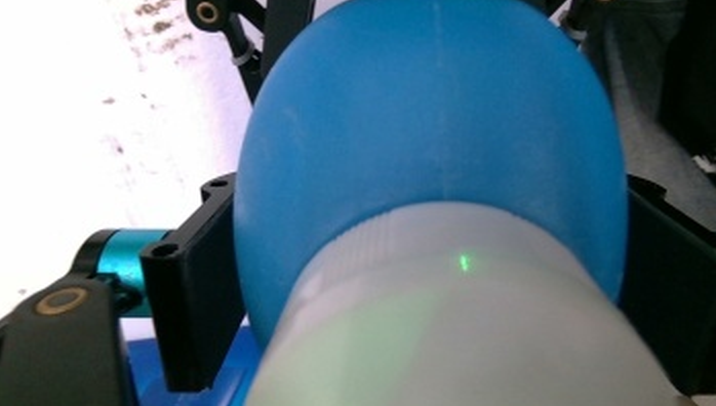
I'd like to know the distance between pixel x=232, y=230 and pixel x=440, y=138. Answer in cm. Looks like 5.8 centimetres.
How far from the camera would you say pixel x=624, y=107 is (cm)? Its depth is about 38.8 centimetres.
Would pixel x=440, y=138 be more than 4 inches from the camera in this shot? no
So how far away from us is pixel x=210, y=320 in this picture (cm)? Pixel x=210, y=320 sits about 10.1 centimetres away.
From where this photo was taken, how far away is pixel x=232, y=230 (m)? It's roughly 0.110 metres from the lens.
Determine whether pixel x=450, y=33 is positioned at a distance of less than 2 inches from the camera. no
